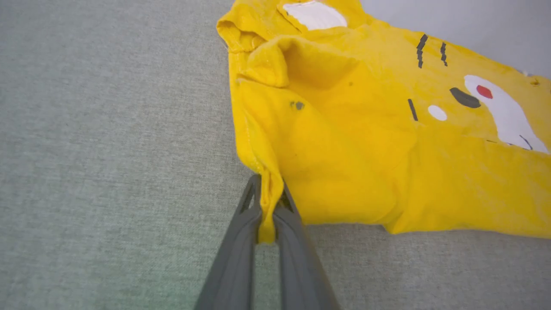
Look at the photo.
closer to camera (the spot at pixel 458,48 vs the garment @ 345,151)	The garment @ 345,151.
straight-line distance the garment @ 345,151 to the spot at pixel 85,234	0.133 m.
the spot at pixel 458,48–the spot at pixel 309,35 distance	0.229 m.
